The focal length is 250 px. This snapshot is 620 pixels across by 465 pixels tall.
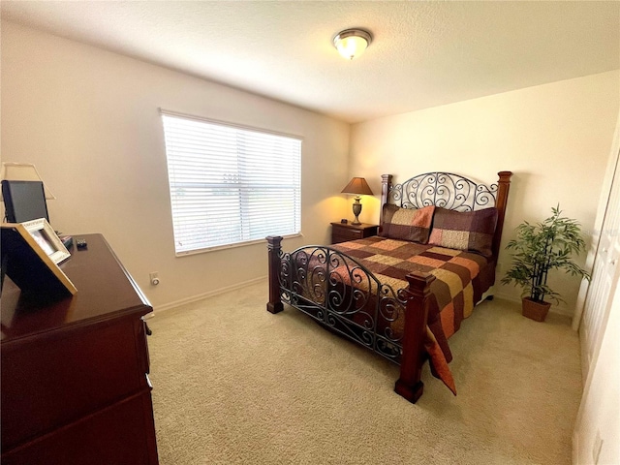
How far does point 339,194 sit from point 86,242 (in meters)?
3.40

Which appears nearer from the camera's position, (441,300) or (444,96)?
(441,300)

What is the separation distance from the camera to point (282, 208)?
355 centimetres

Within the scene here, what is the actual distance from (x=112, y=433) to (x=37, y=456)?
15 cm

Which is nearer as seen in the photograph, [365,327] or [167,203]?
[365,327]

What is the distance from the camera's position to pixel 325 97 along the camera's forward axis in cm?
300

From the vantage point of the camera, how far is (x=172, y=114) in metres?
2.40

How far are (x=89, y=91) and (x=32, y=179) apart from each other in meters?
0.92

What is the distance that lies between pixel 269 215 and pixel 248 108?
1.32 m

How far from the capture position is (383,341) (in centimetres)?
182

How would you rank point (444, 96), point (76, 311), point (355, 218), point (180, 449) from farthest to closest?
1. point (355, 218)
2. point (444, 96)
3. point (180, 449)
4. point (76, 311)

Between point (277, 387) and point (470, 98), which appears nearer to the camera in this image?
point (277, 387)

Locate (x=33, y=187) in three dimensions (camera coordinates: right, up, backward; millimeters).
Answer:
(-1637, 267, -1478)

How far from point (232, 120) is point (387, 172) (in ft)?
7.72

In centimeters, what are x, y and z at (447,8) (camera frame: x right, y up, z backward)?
(82, 134, -149)

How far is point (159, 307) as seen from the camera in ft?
8.46

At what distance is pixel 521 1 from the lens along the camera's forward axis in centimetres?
142

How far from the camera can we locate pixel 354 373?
1.78 meters

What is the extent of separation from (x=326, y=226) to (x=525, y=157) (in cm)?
264

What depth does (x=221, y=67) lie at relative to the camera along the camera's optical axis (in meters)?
2.29

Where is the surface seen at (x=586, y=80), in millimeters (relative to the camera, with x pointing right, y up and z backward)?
(2582, 1415, -2330)

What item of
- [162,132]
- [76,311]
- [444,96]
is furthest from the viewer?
[444,96]

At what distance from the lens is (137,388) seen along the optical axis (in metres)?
0.77
